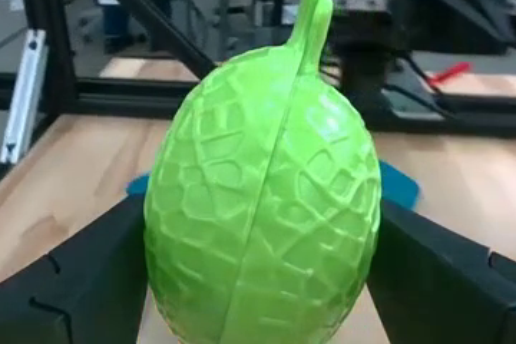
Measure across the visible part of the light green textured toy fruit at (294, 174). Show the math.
Physical span ≈ 4.7 cm
Opposite edges: (144, 217), (375, 151)
Apparent span = sqrt((375 - 144)^2 + (217 - 151)^2) = 240 px
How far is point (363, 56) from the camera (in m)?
0.495
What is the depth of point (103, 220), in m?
0.087
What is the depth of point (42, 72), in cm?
52.3
